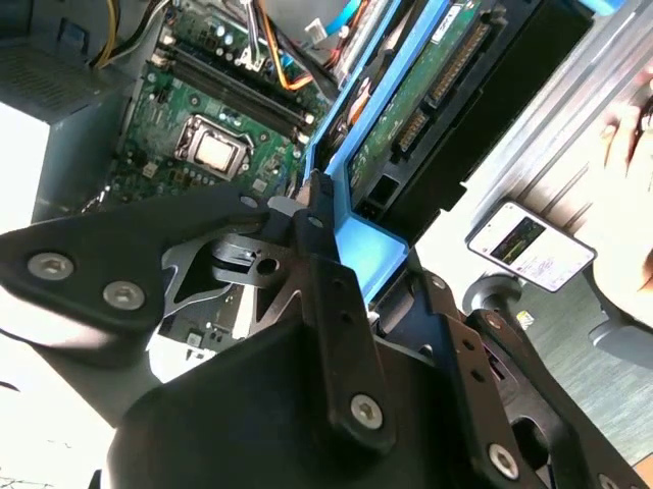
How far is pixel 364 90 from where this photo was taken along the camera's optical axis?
189 mm

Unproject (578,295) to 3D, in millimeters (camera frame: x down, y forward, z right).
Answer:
(224, 1660, 1048)

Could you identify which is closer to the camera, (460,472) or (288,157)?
(460,472)

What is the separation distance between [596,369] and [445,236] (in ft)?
6.217

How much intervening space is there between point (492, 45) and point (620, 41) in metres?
0.400

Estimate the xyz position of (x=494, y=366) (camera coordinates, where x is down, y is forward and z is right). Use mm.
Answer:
(33, 106, 45)

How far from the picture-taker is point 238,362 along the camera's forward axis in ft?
0.226

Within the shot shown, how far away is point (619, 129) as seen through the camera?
1.375 feet

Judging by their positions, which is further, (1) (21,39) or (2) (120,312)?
(1) (21,39)

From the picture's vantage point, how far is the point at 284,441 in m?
0.060

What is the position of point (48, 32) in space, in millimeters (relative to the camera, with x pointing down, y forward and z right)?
(-195, 371, -257)

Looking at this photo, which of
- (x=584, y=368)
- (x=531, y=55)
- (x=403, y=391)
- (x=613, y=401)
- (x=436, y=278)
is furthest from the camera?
(x=613, y=401)

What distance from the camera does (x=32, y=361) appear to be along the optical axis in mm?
62

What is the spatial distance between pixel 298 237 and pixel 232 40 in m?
0.317

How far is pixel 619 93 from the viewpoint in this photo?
1.346ft

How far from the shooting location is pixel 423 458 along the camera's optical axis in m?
0.068

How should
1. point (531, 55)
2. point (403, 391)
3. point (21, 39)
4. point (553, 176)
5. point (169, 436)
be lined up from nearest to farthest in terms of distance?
point (169, 436), point (403, 391), point (531, 55), point (21, 39), point (553, 176)

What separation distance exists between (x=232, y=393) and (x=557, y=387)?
8.1 cm

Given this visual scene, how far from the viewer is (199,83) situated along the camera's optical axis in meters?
0.380

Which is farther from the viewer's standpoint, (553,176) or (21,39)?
(553,176)

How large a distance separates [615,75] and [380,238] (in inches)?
16.63

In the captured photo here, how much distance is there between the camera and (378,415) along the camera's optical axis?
0.065 metres

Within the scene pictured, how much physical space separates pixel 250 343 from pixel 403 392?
0.104 ft
